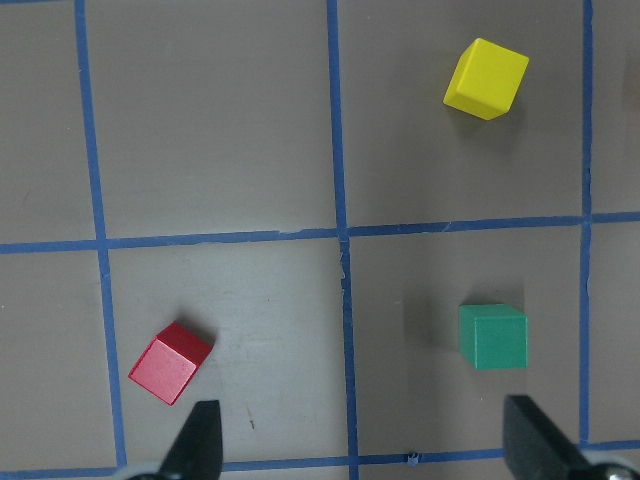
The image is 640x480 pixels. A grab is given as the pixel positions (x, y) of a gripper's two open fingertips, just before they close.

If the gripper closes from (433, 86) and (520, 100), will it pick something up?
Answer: Yes

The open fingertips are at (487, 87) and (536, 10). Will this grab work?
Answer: No

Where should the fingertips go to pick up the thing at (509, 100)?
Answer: [[444, 68], [515, 98]]

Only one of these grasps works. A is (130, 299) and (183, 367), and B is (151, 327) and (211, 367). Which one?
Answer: B

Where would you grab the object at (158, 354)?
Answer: [[143, 338], [204, 379]]

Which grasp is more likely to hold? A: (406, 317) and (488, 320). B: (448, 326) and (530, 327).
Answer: B

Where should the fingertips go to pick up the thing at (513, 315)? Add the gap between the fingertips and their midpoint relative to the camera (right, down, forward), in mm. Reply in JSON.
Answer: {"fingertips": [[448, 345], [529, 323]], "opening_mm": 80, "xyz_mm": [160, 89, 447]}

